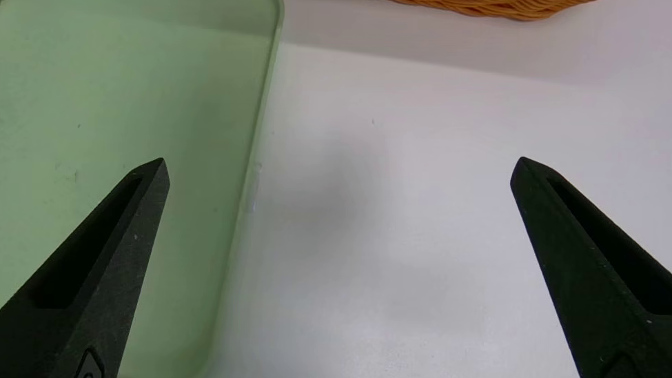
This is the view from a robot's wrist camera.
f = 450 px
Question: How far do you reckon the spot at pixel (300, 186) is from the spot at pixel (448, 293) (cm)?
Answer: ~10.6 centimeters.

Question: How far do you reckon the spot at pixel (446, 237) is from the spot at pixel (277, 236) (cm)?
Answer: ~10.0 centimeters.

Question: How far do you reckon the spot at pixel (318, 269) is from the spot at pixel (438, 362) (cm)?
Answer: ~8.5 centimeters.

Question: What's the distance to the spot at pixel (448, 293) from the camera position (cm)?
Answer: ~26.3 centimeters.

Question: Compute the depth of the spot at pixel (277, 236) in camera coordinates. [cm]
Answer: ~26.5 centimeters.

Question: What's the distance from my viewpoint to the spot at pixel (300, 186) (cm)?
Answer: ~27.2 centimeters.

